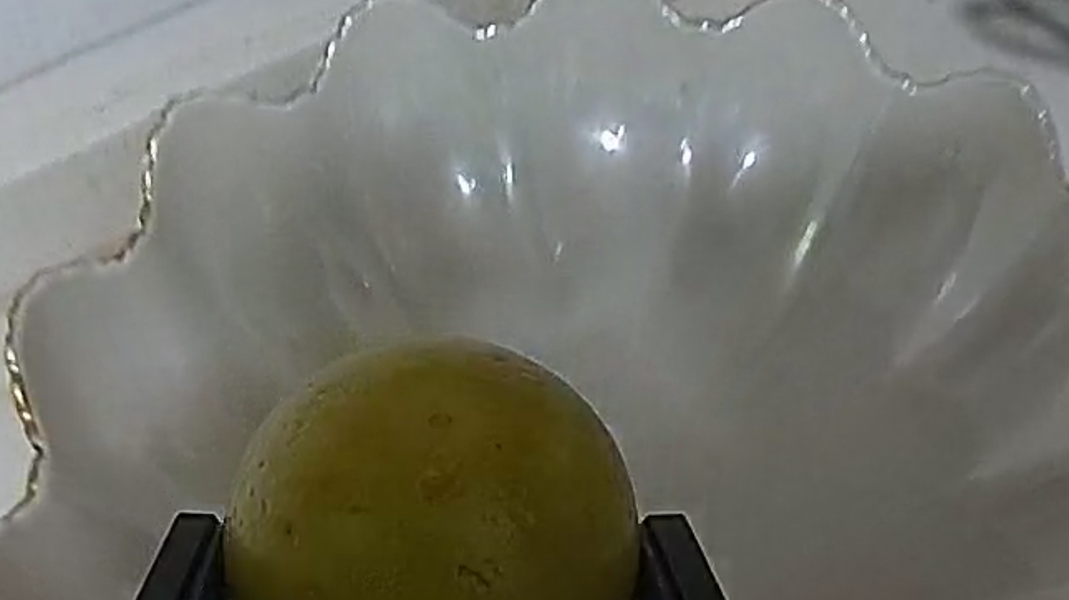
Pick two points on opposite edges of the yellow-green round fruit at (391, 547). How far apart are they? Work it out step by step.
Actual size: about 4.5 cm
Edge pixels: (224, 547), (638, 547)
Apparent size = 638 - 224 = 414 px
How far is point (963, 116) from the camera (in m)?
0.25
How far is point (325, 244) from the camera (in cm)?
25.5
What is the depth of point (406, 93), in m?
0.26
